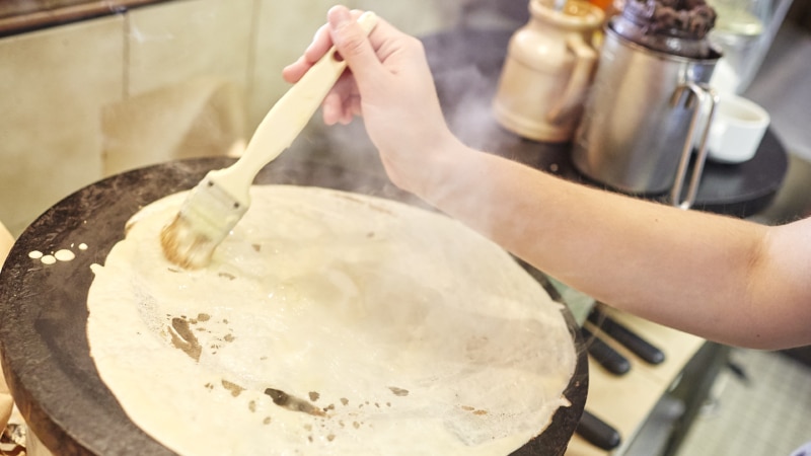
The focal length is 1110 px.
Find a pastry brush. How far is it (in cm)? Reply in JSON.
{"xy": [239, 177], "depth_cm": 67.5}
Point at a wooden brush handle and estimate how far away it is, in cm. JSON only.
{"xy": [286, 121], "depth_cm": 68.3}
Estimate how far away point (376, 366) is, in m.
0.675
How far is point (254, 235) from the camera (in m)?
0.753
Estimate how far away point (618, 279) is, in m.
0.702
